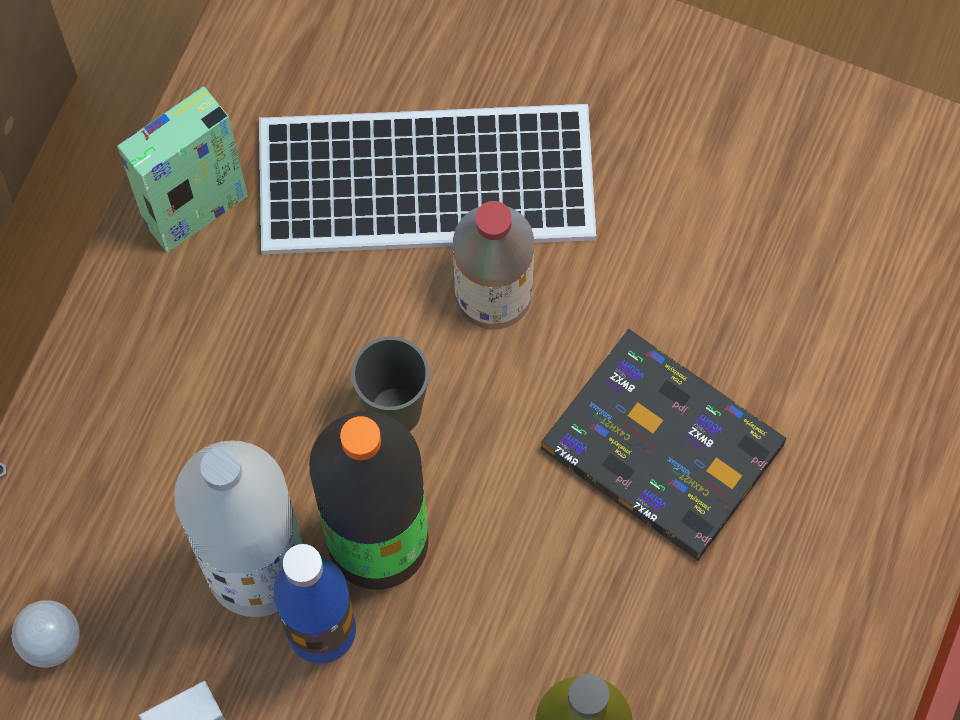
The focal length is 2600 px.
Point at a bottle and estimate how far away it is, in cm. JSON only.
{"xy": [493, 265], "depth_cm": 218.7}
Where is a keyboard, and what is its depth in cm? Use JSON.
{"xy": [422, 176], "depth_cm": 234.6}
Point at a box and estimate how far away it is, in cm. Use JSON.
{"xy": [184, 169], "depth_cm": 221.8}
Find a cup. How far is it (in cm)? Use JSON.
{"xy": [392, 379], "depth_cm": 227.7}
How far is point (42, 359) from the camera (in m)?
2.31
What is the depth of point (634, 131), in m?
2.38
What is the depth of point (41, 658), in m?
2.18
